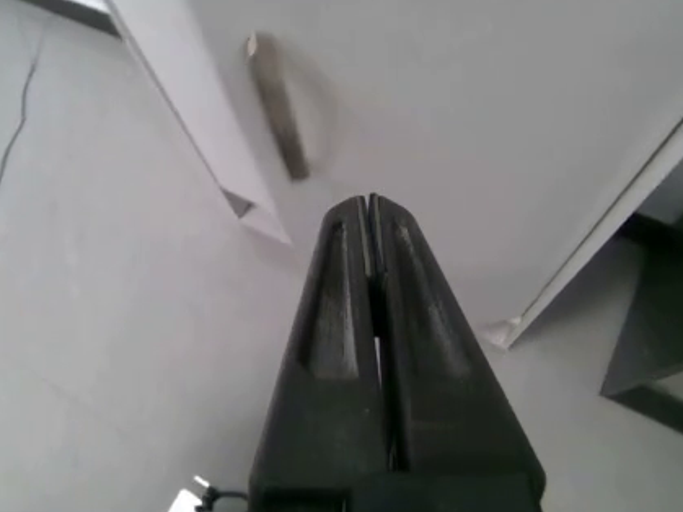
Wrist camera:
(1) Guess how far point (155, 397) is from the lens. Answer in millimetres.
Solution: 997
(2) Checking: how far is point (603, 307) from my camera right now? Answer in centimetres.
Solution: 94.9
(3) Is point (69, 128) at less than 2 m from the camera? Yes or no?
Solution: yes
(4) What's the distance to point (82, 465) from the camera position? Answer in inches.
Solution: 38.4
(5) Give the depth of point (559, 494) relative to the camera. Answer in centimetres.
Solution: 85.1
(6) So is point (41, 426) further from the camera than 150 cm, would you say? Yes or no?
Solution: no
